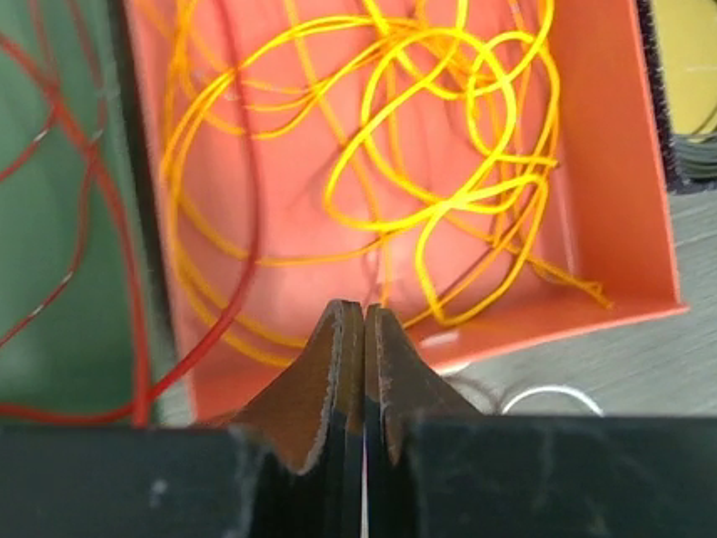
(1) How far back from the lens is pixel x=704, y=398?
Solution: 0.332 meters
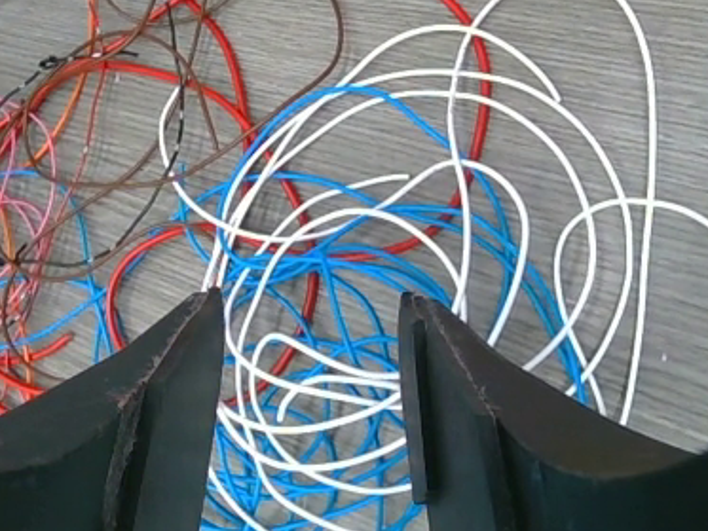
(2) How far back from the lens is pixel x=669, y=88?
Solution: 0.234 meters
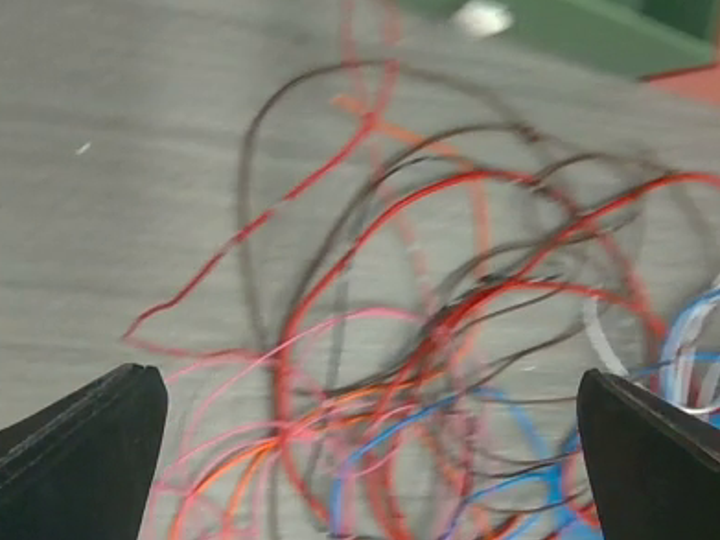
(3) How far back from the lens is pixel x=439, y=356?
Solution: 0.336 meters
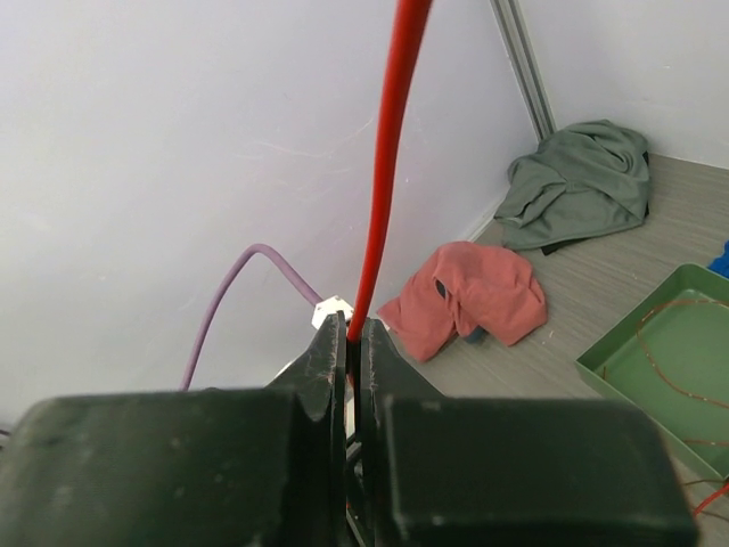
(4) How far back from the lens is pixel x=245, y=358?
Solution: 0.796 meters
